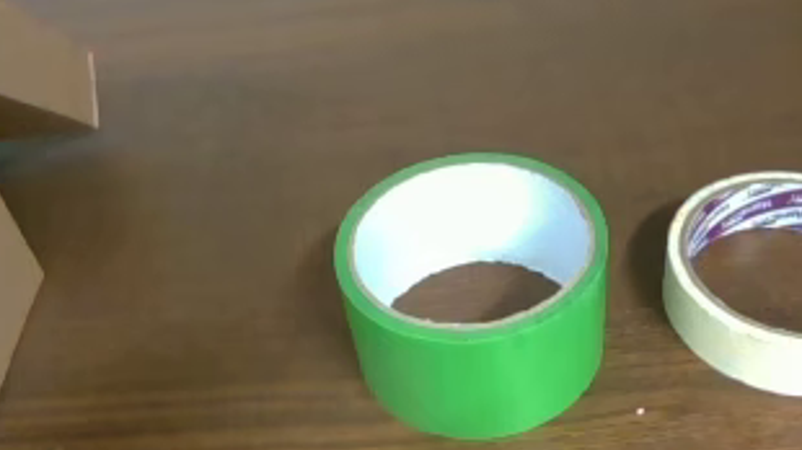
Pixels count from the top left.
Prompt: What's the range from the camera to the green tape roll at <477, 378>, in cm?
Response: About 25.6 cm.

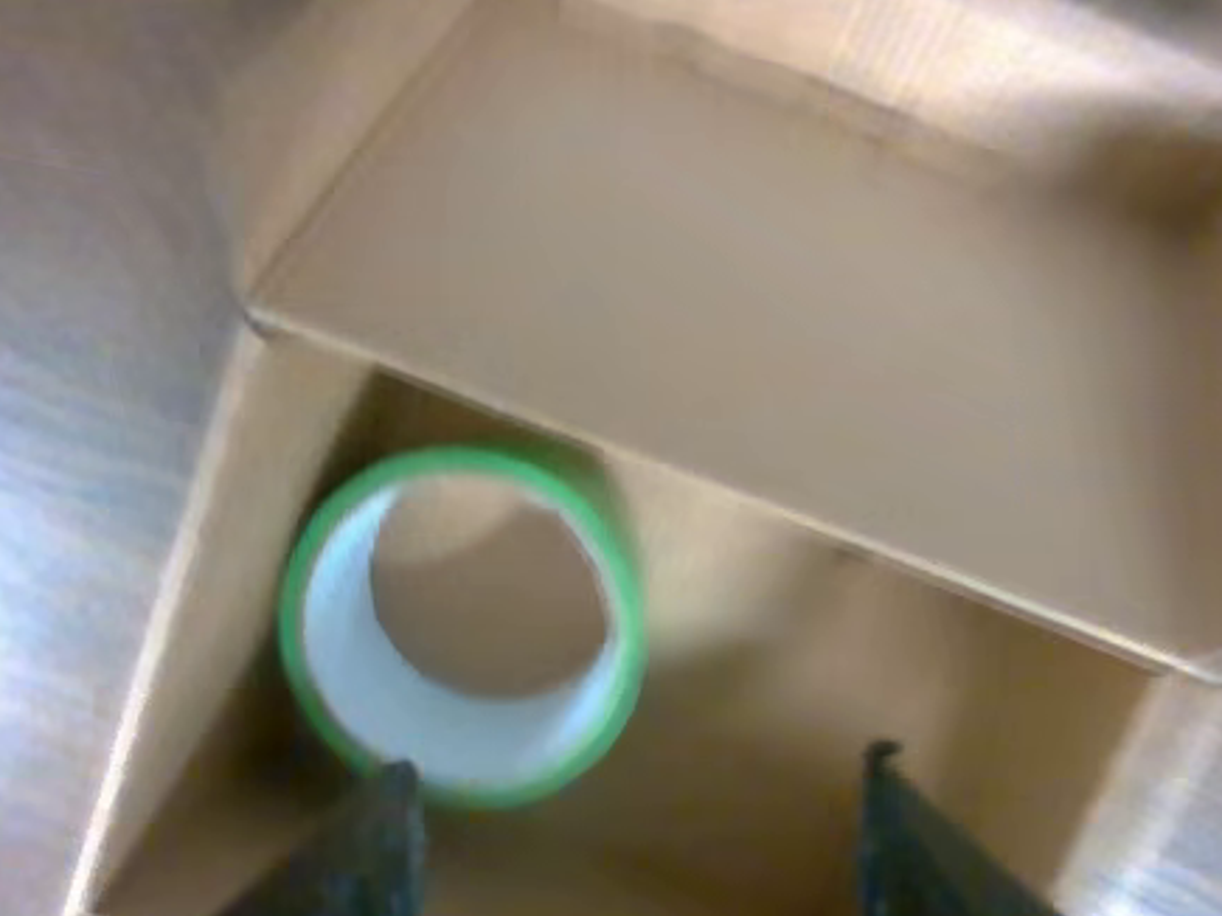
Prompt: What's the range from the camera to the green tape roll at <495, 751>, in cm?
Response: About 24.0 cm.

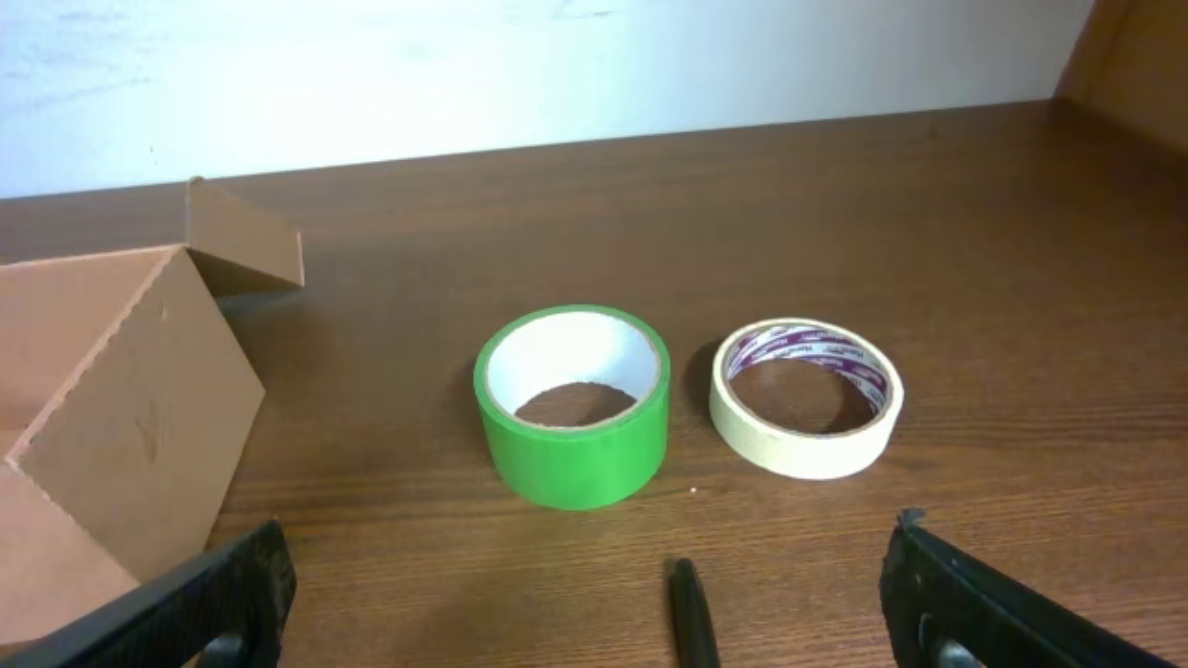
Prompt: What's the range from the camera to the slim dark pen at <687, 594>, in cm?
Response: About 23.9 cm.

